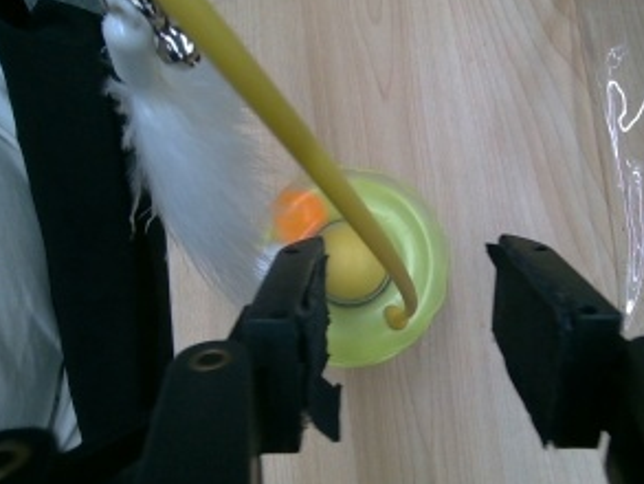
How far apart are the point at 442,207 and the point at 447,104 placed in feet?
0.207

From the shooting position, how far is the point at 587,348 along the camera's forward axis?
68mm

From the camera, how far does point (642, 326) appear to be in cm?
25.5

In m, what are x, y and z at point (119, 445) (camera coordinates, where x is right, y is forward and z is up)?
(-0.026, 0.066, -0.027)

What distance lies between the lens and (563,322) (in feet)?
0.225

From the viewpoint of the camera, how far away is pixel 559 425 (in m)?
0.073

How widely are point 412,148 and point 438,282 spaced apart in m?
0.098

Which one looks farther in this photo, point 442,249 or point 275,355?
point 442,249

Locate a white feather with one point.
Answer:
(187, 141)

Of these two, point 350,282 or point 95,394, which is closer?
point 350,282

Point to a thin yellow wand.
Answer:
(271,95)

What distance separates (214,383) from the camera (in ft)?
0.213

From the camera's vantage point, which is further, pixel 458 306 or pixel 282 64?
pixel 282 64

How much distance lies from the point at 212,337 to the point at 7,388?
12.2 centimetres

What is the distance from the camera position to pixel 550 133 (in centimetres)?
27.4

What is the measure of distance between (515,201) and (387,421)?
0.461 feet

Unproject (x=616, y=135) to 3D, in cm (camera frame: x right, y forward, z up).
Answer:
(18.1, 27.6, 6.6)

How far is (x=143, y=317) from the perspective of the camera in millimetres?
296

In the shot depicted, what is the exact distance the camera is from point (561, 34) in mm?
286
